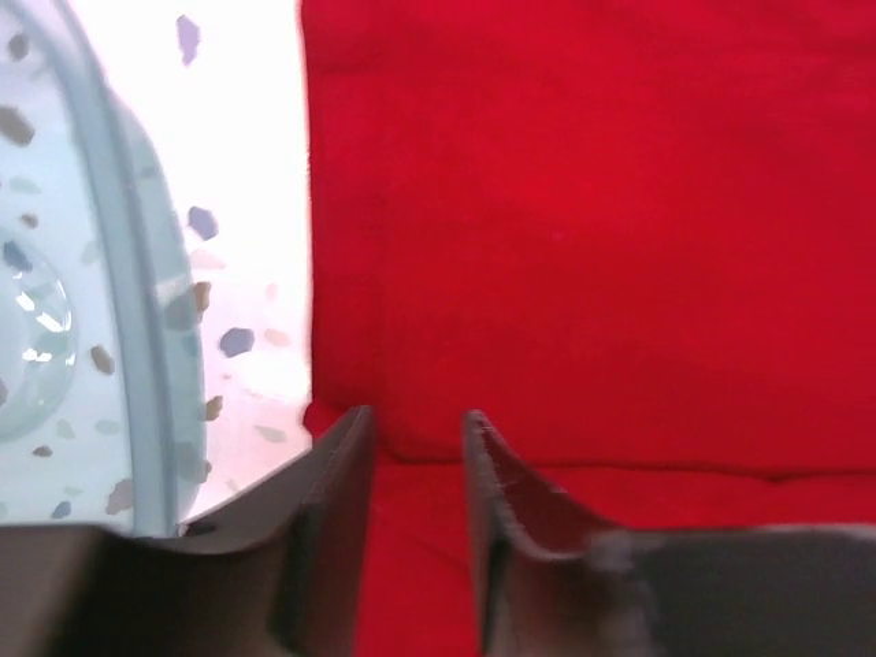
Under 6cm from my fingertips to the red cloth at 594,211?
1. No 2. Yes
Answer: 1
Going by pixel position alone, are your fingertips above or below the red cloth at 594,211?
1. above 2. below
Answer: 2
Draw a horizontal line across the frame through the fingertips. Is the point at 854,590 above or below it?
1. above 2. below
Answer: 2
